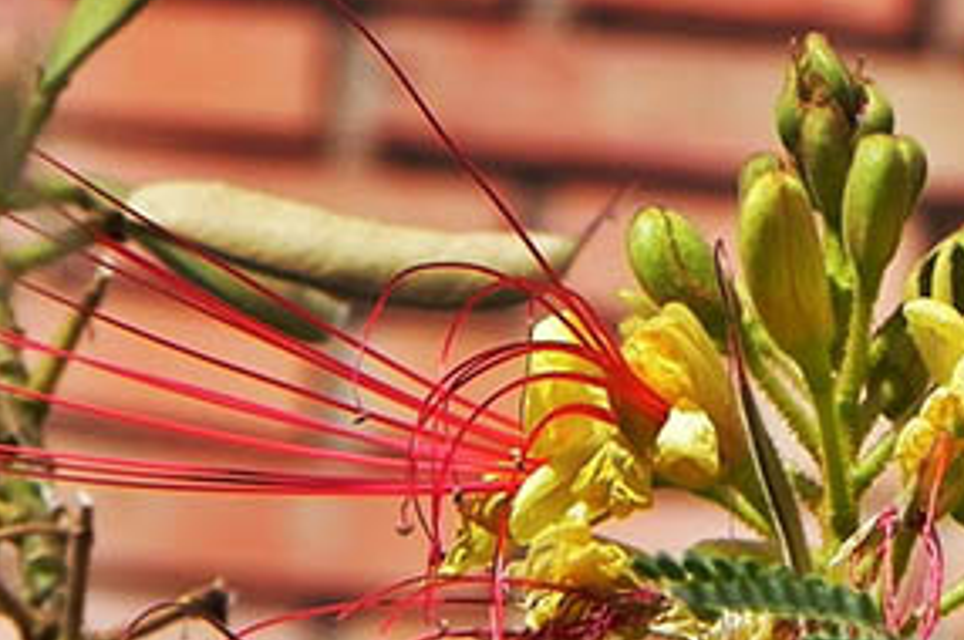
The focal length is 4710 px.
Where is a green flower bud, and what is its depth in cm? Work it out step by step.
Position in the image: (787, 267)
Edges: (763, 170), (810, 372)
Size in the image = sqrt((810 - 763)**2 + (372 - 170)**2) = 207 px
Real size ~ 2.9 cm
Distance from the camera = focal length * real size / size in the image = 4710 * 2.9 / 207 = 66.0 cm
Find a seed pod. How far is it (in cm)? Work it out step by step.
Position in the image: (348, 247)
Edges: (129, 207), (567, 264)
Size in the image = sqrt((567 - 129)**2 + (264 - 207)**2) = 442 px
Real size ~ 6.6 cm
Distance from the camera = focal length * real size / size in the image = 4710 * 6.6 / 442 = 70.3 cm
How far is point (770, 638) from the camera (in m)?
0.616
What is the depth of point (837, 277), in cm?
66.0
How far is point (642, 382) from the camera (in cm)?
64.3
